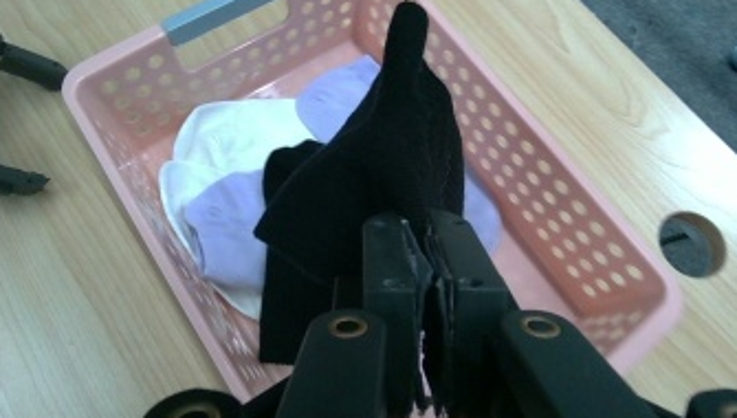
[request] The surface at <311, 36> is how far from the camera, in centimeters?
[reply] 35.0 cm
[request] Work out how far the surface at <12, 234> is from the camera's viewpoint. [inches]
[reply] 12.4 in
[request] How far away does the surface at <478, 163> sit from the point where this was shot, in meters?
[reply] 0.332 m
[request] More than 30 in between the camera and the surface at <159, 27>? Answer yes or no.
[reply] no
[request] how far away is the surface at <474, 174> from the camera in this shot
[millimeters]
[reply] 337 mm
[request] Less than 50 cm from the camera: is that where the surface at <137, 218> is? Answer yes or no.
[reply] yes
